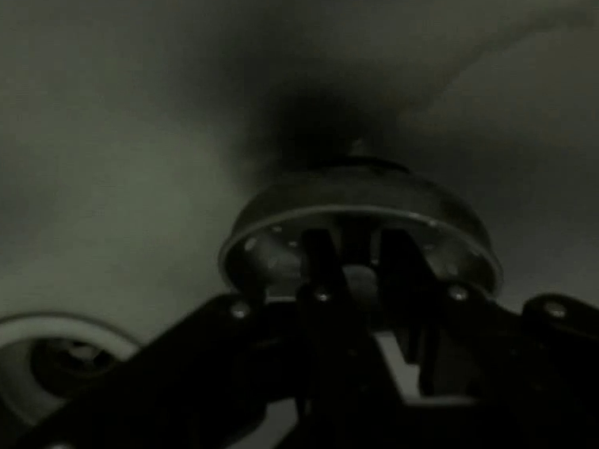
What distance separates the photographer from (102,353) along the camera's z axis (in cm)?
25.9

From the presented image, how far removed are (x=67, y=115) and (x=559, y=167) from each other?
18.6 centimetres

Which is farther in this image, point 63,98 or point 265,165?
point 265,165

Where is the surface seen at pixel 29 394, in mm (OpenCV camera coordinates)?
(-126, 80, 264)

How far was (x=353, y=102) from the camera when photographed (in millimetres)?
212

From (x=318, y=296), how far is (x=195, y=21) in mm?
113

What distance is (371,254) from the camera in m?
0.179

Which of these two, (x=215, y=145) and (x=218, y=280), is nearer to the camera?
(x=215, y=145)

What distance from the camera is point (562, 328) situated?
11.9cm

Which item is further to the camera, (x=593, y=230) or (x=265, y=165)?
(x=593, y=230)

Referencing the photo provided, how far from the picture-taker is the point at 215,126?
0.210 m

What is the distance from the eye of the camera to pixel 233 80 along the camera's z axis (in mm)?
203

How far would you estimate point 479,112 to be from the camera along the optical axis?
0.220m

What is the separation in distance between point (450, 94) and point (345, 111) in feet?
0.127

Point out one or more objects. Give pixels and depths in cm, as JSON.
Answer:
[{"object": "plug", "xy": [363, 192], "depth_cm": 15.7}]

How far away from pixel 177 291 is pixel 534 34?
0.165 m

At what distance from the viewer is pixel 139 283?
0.235 metres

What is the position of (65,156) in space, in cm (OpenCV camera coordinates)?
(-8.6, -2.5, 20.7)
